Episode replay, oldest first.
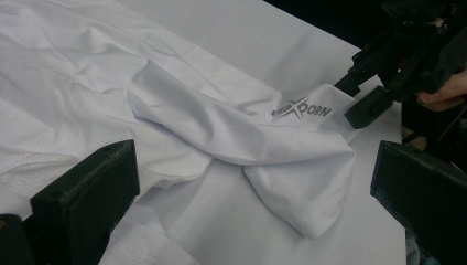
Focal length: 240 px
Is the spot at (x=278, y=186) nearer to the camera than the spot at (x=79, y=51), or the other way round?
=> the spot at (x=278, y=186)
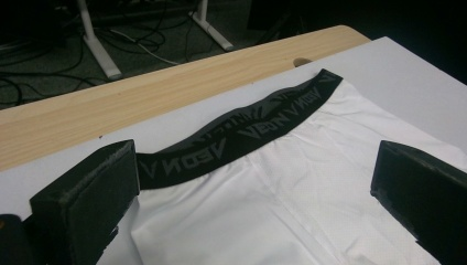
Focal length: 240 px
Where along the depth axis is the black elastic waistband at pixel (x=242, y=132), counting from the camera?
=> approx. 264 millimeters
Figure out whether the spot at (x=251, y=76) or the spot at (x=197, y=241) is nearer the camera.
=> the spot at (x=197, y=241)
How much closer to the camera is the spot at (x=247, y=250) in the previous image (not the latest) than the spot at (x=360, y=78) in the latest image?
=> 263 millimeters
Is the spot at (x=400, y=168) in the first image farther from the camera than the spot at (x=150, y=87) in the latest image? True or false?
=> false
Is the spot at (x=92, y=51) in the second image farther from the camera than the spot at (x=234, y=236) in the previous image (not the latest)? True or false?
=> true
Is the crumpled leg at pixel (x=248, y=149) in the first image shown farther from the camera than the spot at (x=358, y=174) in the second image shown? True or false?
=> false
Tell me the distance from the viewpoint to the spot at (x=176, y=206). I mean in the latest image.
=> approx. 209 millimeters
